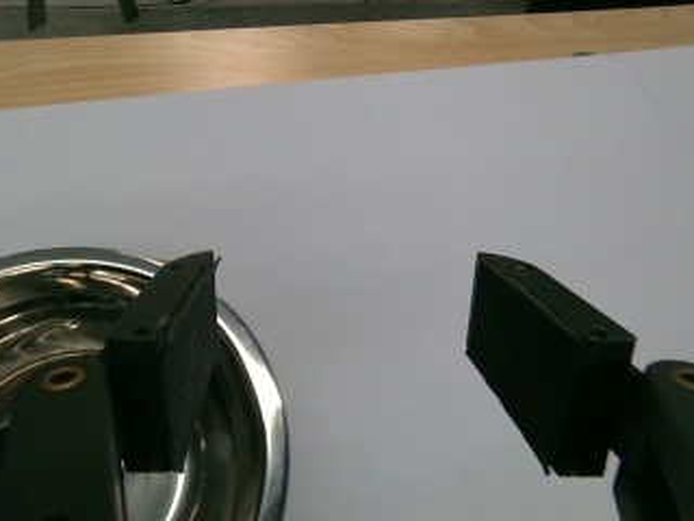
**Question:** Please tell me the depth of the spot at <200, 124> as seen from the camera.
A: 15.8cm B: 26.8cm
**Answer:** B

**Question:** Please tell me the depth of the spot at <278, 274> as seen from the camera.
A: 15.9cm B: 22.9cm C: 33.1cm D: 47.8cm
**Answer:** B

**Question:** Please tell me the depth of the spot at <185, 148> as seen from the camera.
A: 5.9cm B: 25.7cm C: 12.3cm D: 53.5cm
**Answer:** B

**Question:** Please tell me the depth of the spot at <53, 92> as seen from the camera.
A: 28.1cm B: 57.3cm
**Answer:** A

**Question:** Please tell me the depth of the spot at <131, 192> as seen from the camera.
A: 12.6cm B: 23.4cm
**Answer:** B

**Question:** Please tell me the depth of the spot at <603, 417> as seen from the camera.
A: 33.7cm B: 16.0cm C: 71.1cm D: 7.6cm
**Answer:** D

**Question:** Give an estimate of the distance between the spot at <278, 274> and the spot at <603, 417>.
A: 57.3cm B: 17.1cm C: 9.3cm D: 31.3cm
**Answer:** B

**Question:** Find the real distance, not the image one, between the spot at <187, 231> and the spot at <131, 192>.
A: 1.2cm B: 3.8cm C: 0.7cm D: 2.2cm
**Answer:** B

